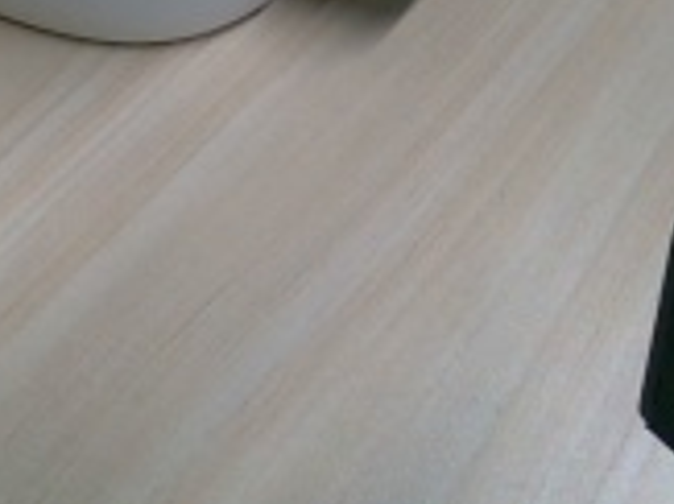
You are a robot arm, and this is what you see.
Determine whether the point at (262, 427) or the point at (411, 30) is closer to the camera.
Looks like the point at (262, 427).
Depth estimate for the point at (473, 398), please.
7.1 in, roughly.
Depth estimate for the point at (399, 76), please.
Depth: 8.8 in.
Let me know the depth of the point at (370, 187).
8.0 in, roughly.
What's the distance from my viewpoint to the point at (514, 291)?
The point at (514, 291) sits about 7.7 in away.
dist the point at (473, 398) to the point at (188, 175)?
Looks like 3.0 in.
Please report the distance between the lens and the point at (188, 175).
7.7 in or so.
